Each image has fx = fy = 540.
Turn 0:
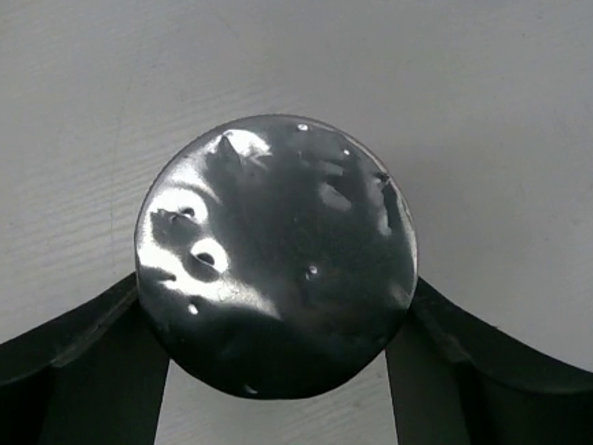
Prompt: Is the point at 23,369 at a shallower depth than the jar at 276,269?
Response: Yes.

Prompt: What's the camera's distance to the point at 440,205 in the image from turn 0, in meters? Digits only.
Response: 0.256

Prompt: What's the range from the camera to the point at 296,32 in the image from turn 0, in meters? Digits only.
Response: 0.249

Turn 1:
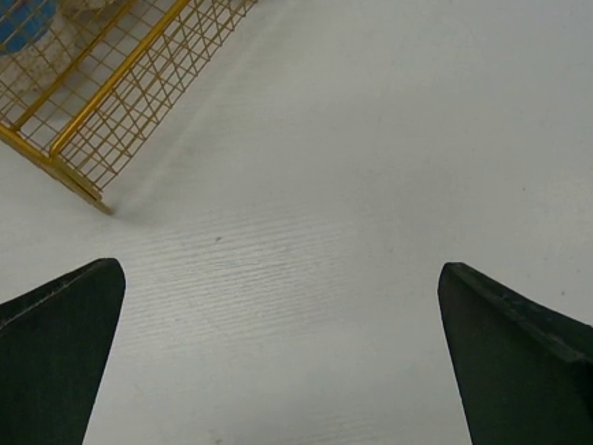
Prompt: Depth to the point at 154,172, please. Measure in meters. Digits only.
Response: 0.356

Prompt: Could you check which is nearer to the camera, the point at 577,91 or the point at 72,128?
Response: point at 72,128

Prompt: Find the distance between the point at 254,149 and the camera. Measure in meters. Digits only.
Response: 0.363

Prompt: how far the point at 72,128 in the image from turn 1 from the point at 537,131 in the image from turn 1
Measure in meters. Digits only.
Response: 0.306

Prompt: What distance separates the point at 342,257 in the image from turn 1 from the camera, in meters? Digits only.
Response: 0.350

